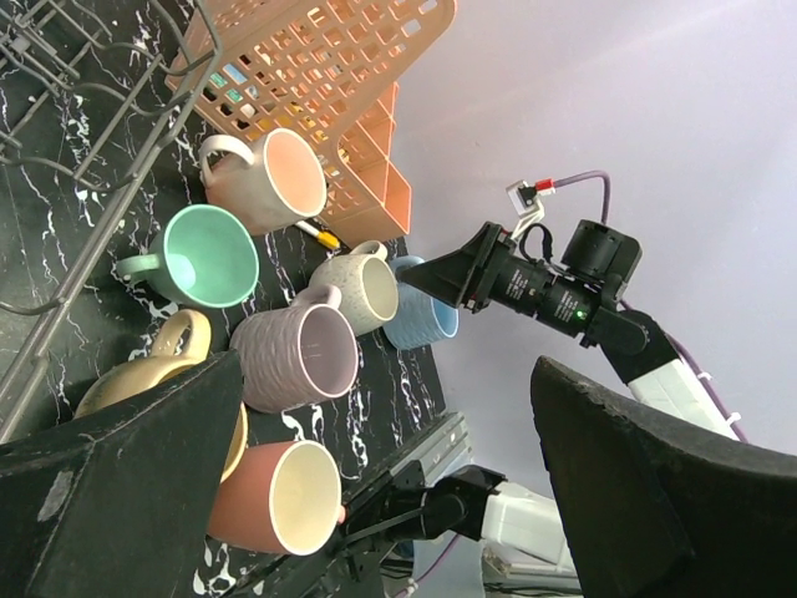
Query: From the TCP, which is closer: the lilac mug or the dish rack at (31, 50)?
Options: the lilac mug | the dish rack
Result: the lilac mug
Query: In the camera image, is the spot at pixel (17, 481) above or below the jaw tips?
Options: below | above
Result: below
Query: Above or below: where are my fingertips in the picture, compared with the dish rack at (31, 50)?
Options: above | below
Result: below
